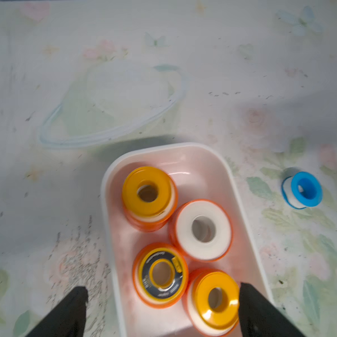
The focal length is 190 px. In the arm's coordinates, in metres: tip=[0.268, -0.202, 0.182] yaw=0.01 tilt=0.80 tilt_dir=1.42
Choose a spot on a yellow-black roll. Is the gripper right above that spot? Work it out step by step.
Yellow-black roll: pixel (161, 272)
Going straight down, the gripper lands at: (143, 262)
Offset right in the image ~ 0.023 m
Offset up in the image ~ -0.012 m
Image right, in the arm's axes = (cos(yaw), sin(yaw)) = (cos(0.01), sin(0.01)) = (1.000, 0.010)
Image up, in the arm's axes = (-sin(yaw), cos(yaw)) = (-0.010, 1.000)
Move = offset right * image right + offset up * image up = 0.023 * (1.000, 0.010) + (-0.012) * (-0.010, 1.000) = (0.023, -0.012) m
Target = tip + move = (0.268, -0.202) + (0.023, -0.012) = (0.291, -0.214) m
Length of the move = sqrt(0.023**2 + (-0.012)**2) = 0.026 m
Lined up (within 0.02 m)? 0.026 >= 0.02, so no
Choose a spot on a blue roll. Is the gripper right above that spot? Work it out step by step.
Blue roll: pixel (305, 190)
Going straight down, the gripper lands at: (143, 262)
Offset right in the image ~ 0.267 m
Offset up in the image ~ 0.099 m
Image right, in the arm's axes = (cos(yaw), sin(yaw)) = (cos(0.01), sin(0.01)) = (1.000, 0.010)
Image up, in the arm's axes = (-sin(yaw), cos(yaw)) = (-0.010, 1.000)
Move = offset right * image right + offset up * image up = 0.267 * (1.000, 0.010) + 0.099 * (-0.010, 1.000) = (0.266, 0.102) m
Target = tip + move = (0.268, -0.202) + (0.266, 0.102) = (0.534, -0.100) m
Length of the move = sqrt(0.266**2 + 0.102**2) = 0.285 m
Lined up (within 0.02 m)? 0.285 >= 0.02, so no
